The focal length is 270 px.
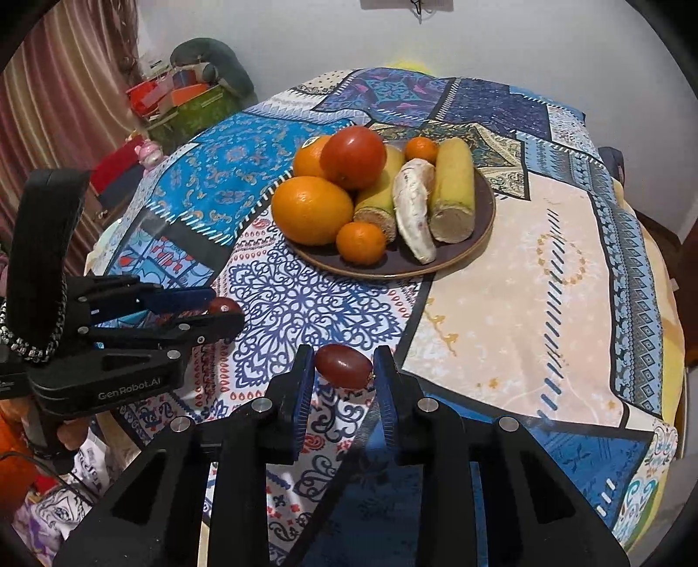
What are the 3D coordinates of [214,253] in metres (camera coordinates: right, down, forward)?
(-0.119, -0.033, 0.234)

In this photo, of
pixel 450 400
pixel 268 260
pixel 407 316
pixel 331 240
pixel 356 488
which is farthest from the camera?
pixel 268 260

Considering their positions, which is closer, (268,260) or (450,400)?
(450,400)

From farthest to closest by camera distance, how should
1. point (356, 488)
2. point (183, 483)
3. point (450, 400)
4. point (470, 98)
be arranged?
1. point (470, 98)
2. point (450, 400)
3. point (356, 488)
4. point (183, 483)

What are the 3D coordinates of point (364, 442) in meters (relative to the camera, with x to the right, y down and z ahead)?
(0.012, 0.078, 0.123)

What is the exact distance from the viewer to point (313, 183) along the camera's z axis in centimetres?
18.6

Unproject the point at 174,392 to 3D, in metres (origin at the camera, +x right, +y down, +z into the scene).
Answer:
(-0.111, 0.069, 0.145)

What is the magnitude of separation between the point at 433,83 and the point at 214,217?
507 millimetres

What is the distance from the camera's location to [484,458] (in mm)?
60

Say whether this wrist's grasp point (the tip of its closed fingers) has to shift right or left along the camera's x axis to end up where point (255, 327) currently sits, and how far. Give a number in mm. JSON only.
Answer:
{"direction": "left", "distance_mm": 58}

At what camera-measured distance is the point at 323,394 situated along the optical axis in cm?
14.2

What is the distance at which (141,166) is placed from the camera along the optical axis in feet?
2.328

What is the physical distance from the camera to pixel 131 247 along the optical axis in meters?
0.268

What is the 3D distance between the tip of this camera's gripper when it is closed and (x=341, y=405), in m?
0.027

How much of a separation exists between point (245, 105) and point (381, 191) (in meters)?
1.631

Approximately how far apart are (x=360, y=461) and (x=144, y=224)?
35.8 cm

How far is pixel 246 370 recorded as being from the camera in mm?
156

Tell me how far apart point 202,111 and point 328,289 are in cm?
147.1

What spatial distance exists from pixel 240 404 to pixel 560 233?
0.964 feet

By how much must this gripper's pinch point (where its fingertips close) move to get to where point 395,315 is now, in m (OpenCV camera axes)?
(0.033, -0.020, 0.037)

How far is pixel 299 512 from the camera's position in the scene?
97 mm

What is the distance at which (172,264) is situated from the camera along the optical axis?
0.223 m

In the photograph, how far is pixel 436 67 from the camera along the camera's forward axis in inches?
33.66

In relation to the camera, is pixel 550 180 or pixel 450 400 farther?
pixel 550 180

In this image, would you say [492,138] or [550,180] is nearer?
[550,180]

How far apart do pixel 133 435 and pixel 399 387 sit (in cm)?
18.0

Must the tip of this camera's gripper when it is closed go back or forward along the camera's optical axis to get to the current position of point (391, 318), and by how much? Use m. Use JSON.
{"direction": "forward", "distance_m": 0.036}
